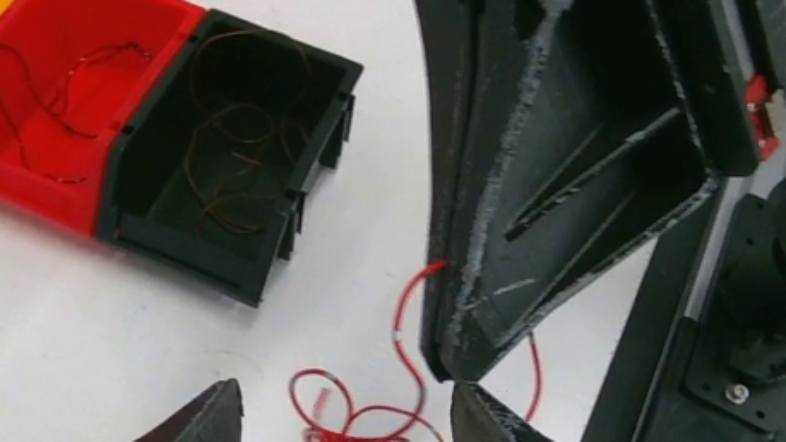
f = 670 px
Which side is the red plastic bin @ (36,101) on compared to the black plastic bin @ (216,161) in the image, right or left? left
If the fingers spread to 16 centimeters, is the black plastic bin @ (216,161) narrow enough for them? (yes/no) Yes.
